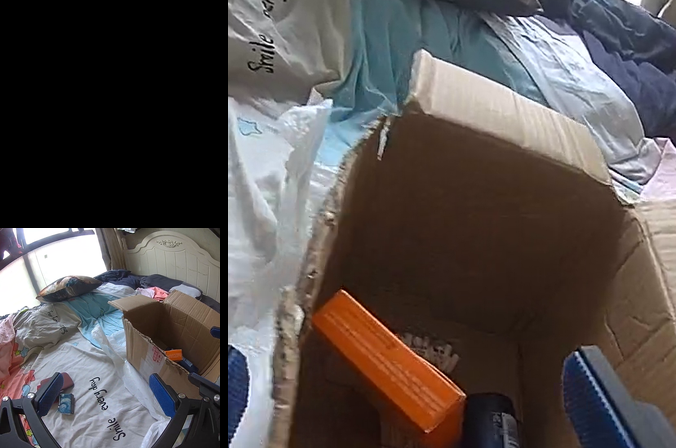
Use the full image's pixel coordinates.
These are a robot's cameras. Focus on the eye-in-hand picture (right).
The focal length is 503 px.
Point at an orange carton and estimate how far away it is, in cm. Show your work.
Location: (388, 371)
Edges: (372, 391), (412, 349)
Apparent size = sqrt((412 - 372)^2 + (391 - 349)^2) = 58 px
Physical size ≈ 2.5 cm
Distance from the camera = focal length * physical size / apparent size = 503 * 2.5 / 58 = 21.7 cm
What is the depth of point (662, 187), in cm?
62.0
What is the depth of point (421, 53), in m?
0.33
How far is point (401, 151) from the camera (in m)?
0.29
